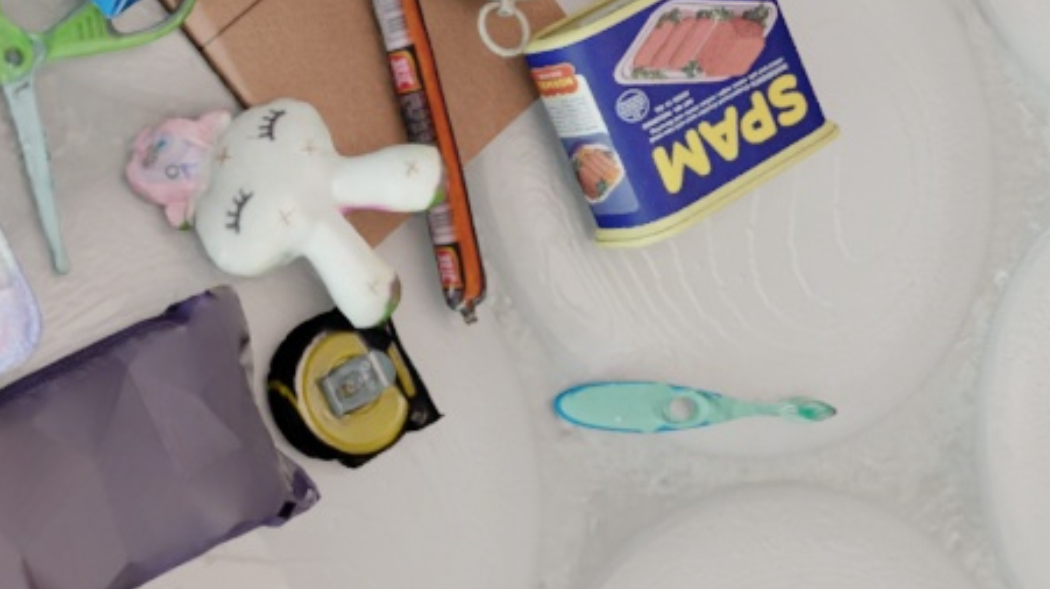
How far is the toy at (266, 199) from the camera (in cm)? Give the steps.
Edges: (125, 166), (395, 273)
Real size across the line of sight: about 11.3 cm
Size in the image = sqrt((395 - 125)^2 + (273 - 166)^2) = 290 px
Focal length: about 2140 px
Distance = focal length * real size / size in the image = 2140 * 11.3 / 290 = 83.4 cm
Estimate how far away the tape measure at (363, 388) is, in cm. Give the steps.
Edges: (304, 320), (378, 456)
Real size across the line of sight: about 6.1 cm
Size in the image = sqrt((378 - 304)^2 + (456 - 320)^2) = 155 px
Distance = focal length * real size / size in the image = 2140 * 6.1 / 155 = 84.2 cm
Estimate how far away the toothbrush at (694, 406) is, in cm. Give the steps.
Edges: (553, 406), (835, 406)
Real size across the line of sight: about 12.0 cm
Size in the image = 835 - 553 = 282 px
Distance = focal length * real size / size in the image = 2140 * 12.0 / 282 = 91.1 cm
